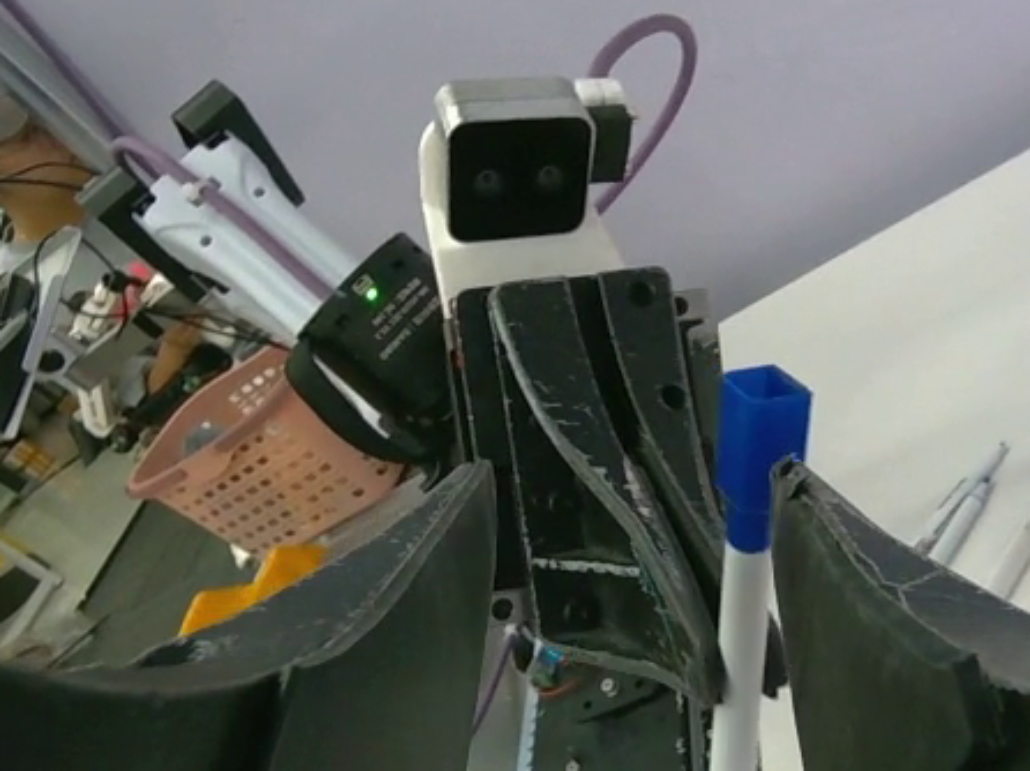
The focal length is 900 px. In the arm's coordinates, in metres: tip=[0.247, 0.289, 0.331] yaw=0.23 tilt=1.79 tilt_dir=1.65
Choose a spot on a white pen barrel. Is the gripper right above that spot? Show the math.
White pen barrel: at (744, 571)
Spot straight below the gripper: (731, 582)
Offset right in the picture: about 0.003 m
Offset up in the picture: about 0.001 m
Picture right, in the arm's axes = (cos(yaw), sin(yaw)) = (cos(0.23), sin(0.23)) = (0.974, 0.228)
Picture up, in the arm's axes = (-sin(yaw), cos(yaw)) = (-0.228, 0.974)
Move = offset right * picture right + offset up * picture up = 0.003 * (0.974, 0.228) + 0.001 * (-0.228, 0.974) = (0.003, 0.002) m
Target = tip + move = (0.247, 0.289) + (0.003, 0.002) = (0.250, 0.291) m
Length of the move = sqrt(0.003^2 + 0.002^2) = 0.004 m
Lined up (within 0.02 m)? 0.004 < 0.02, so yes
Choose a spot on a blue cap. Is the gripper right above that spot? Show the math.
Blue cap: at (765, 405)
Spot straight below the gripper: (731, 582)
Offset right in the picture: about 0.024 m
Offset up in the picture: about 0.006 m
Picture right, in the arm's axes = (cos(yaw), sin(yaw)) = (cos(0.23), sin(0.23)) = (0.974, 0.228)
Picture up, in the arm's axes = (-sin(yaw), cos(yaw)) = (-0.228, 0.974)
Move = offset right * picture right + offset up * picture up = 0.024 * (0.974, 0.228) + 0.006 * (-0.228, 0.974) = (0.022, 0.011) m
Target = tip + move = (0.247, 0.289) + (0.022, 0.011) = (0.269, 0.300) m
Length of the move = sqrt(0.022^2 + 0.011^2) = 0.025 m
Lined up (within 0.02 m)? 0.025 >= 0.02, so no
